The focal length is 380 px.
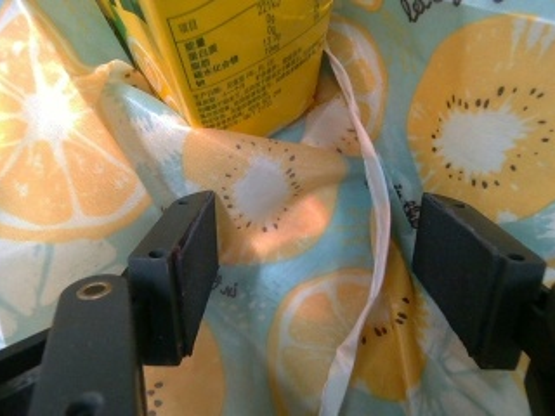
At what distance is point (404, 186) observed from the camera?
11.5 cm

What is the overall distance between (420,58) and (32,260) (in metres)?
0.126

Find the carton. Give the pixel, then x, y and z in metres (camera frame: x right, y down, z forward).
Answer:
(238, 52), at (-0.010, -0.041, 0.099)

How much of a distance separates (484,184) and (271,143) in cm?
5.7

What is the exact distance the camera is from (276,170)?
106 millimetres

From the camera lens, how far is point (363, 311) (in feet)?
0.348

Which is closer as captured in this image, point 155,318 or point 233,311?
point 155,318

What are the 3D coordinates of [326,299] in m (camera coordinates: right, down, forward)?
(0.015, 0.027, 0.110)

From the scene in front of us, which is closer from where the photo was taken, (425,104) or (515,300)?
(515,300)

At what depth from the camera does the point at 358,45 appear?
0.106m

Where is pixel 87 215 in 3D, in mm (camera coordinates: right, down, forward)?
(-49, 2, 97)

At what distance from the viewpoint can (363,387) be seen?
11.5cm

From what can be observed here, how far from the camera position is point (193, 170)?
0.103 meters

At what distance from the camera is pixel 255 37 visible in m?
0.097

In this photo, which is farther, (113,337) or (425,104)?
(425,104)

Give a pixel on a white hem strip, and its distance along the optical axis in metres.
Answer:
[380,236], 0.107 metres

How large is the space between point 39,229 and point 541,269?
114 millimetres

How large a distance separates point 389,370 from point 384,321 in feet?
0.044

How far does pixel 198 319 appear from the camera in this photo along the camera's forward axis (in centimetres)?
8.5
